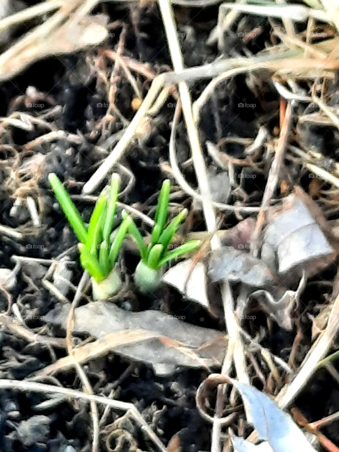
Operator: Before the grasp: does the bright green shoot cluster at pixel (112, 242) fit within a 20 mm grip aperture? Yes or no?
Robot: No.
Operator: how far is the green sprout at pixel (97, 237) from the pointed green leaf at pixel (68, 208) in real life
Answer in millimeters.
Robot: Straight line: 11 mm.
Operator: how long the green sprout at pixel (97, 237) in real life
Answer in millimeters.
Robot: Approximately 34 mm.
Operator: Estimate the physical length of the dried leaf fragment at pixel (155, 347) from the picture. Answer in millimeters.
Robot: 48 mm end to end.
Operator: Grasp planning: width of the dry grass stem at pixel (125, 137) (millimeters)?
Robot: I'd say 3 mm.
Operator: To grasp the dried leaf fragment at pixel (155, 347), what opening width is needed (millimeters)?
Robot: 14 mm, roughly.
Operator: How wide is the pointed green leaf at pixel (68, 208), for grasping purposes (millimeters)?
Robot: I'd estimate 3 mm.
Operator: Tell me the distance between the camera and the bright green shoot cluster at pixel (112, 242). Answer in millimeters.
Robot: It's roughly 222 mm from the lens.
